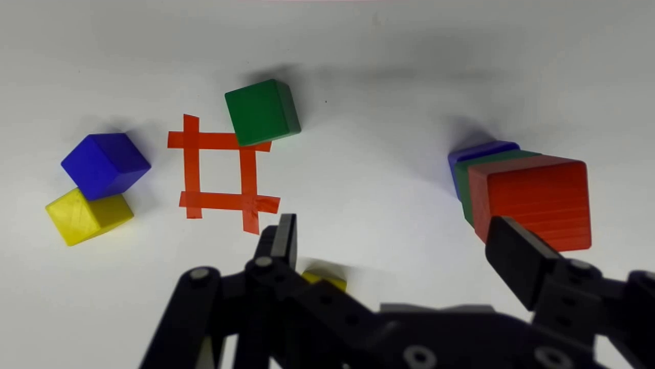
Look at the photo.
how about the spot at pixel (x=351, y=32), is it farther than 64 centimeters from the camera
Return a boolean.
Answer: false
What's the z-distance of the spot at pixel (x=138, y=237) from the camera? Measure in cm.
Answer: about 41.2 centimeters
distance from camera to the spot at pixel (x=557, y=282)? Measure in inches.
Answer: about 4.2 inches
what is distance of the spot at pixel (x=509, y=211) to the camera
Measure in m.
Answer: about 0.197 meters
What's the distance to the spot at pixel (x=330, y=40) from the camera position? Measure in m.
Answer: about 0.340 meters
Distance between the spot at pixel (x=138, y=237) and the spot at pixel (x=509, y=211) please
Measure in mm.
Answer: about 390 millimeters
